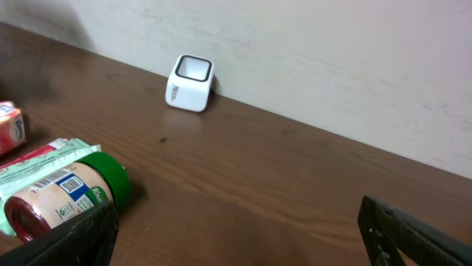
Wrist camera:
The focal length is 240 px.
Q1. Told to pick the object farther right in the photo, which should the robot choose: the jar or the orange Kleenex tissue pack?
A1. the jar

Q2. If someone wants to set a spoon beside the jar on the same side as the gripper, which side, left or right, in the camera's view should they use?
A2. right

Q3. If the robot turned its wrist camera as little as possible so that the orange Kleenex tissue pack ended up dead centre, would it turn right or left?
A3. left

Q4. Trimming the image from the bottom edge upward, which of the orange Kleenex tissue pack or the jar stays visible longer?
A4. the orange Kleenex tissue pack

